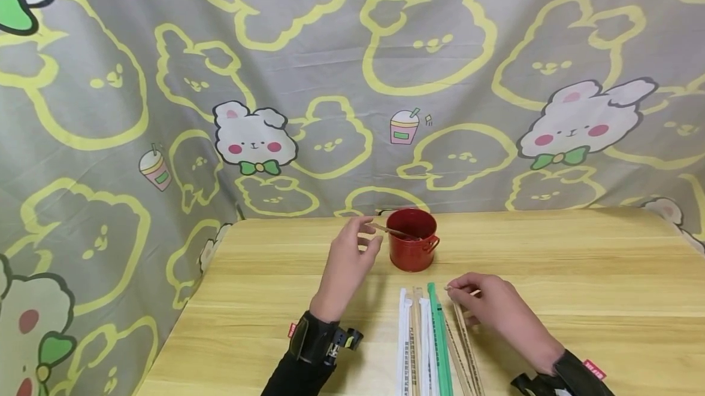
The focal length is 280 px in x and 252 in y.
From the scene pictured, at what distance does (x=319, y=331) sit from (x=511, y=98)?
0.509 m

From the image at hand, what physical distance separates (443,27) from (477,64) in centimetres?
8.1

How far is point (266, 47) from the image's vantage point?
1.449ft

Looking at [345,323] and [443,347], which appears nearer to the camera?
[443,347]

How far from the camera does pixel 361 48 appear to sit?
18.18 inches

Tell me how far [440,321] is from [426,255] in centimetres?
12.9

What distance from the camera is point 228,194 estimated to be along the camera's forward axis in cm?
73.1

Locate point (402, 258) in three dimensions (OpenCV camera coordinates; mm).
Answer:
(99, 135, 569)

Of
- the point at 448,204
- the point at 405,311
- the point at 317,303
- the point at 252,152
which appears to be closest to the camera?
the point at 317,303

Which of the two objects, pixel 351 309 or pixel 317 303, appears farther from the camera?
pixel 351 309

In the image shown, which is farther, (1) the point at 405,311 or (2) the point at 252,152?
(2) the point at 252,152

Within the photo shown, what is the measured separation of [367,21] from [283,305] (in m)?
0.582

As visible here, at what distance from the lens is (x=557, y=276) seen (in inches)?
20.74

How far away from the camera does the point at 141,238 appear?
0.487 m

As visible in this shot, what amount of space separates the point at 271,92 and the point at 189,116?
21.5 centimetres

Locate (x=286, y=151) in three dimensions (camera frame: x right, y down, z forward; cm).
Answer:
(-13.9, -10.8, 58.7)

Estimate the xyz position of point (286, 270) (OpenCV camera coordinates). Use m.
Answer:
(-0.150, 0.182, 0.638)

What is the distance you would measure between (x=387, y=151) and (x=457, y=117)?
0.490 feet

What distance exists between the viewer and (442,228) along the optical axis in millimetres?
652

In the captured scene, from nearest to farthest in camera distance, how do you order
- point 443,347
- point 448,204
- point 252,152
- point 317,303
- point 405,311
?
point 317,303
point 443,347
point 405,311
point 252,152
point 448,204

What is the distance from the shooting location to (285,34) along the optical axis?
1.422 feet

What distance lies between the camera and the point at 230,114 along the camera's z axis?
0.545 m

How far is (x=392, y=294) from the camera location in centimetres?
54.5
